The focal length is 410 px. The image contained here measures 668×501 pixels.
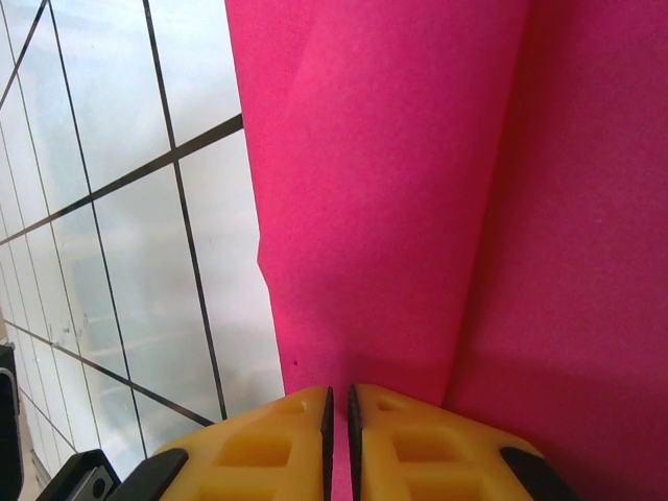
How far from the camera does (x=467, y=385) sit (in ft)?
0.246

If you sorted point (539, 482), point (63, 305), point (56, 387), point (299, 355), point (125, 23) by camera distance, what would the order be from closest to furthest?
1. point (539, 482)
2. point (299, 355)
3. point (125, 23)
4. point (63, 305)
5. point (56, 387)

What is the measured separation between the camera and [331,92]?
0.255 feet

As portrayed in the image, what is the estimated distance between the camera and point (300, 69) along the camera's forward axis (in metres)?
0.083

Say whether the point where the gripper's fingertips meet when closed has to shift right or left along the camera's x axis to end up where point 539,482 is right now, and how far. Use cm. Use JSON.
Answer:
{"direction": "right", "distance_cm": 2.6}

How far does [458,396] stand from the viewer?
0.252ft

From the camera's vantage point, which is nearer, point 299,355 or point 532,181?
point 532,181

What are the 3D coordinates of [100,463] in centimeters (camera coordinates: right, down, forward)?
(-8.6, 7.7, 15.0)

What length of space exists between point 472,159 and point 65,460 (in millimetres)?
521

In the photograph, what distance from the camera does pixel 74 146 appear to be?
21.4 centimetres

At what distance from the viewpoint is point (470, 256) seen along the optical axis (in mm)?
70

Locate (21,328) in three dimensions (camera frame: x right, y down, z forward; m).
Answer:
(-0.359, 0.084, 0.470)

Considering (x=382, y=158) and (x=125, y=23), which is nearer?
(x=382, y=158)

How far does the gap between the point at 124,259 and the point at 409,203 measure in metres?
0.162

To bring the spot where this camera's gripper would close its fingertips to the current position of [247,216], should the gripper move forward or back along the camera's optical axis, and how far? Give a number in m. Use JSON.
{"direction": "forward", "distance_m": 0.022}

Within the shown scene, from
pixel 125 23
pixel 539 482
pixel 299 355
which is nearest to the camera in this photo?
pixel 539 482

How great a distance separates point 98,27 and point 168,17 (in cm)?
6.2

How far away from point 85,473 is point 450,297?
0.488 ft

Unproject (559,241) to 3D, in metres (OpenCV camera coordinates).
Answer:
(0.033, -0.002, 0.060)

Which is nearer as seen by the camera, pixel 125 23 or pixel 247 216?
pixel 247 216

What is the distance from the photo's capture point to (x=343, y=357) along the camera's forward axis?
0.093m

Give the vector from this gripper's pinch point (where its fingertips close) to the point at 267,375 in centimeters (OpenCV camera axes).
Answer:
(-2.2, 0.1, 3.0)

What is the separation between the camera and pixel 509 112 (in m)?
0.061

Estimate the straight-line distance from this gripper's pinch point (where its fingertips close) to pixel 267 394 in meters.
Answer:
0.039

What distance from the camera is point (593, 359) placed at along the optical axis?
0.060m

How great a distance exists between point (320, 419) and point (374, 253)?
3.2 cm

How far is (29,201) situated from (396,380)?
34.5 centimetres
